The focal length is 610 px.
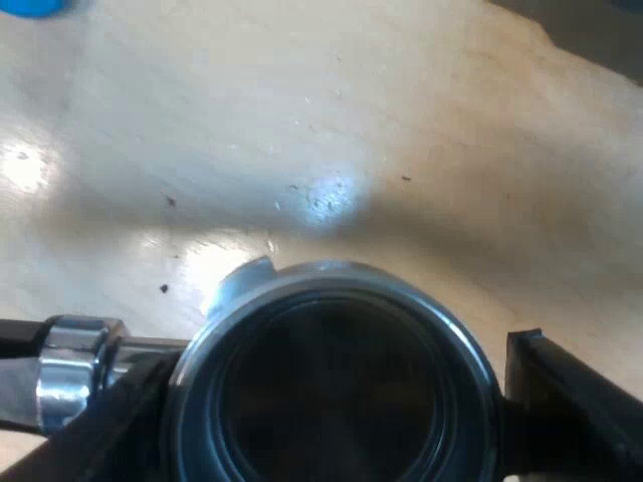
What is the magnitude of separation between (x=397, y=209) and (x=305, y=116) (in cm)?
5.4

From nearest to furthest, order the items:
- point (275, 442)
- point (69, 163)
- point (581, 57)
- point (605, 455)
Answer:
point (605, 455) → point (275, 442) → point (581, 57) → point (69, 163)

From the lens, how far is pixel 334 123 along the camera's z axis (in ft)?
0.831

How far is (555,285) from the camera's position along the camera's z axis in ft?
0.830

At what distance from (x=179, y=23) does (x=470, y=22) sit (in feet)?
0.385

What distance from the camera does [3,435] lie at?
0.294 meters

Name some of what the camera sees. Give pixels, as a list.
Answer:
- tamper (30, 4)

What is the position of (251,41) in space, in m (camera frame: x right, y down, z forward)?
(-0.032, -0.086, 0.252)

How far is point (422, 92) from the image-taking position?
0.810 ft

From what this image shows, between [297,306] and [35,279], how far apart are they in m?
0.208

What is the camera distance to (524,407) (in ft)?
0.336

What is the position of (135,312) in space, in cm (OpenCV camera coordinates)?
(-8.8, 2.7, 27.8)

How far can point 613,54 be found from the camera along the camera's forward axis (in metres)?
0.234

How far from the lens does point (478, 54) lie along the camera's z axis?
0.242m

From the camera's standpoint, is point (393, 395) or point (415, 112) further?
point (415, 112)

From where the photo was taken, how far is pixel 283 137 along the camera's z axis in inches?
10.10

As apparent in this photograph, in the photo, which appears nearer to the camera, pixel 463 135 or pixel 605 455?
pixel 605 455

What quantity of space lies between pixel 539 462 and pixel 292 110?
0.188 m
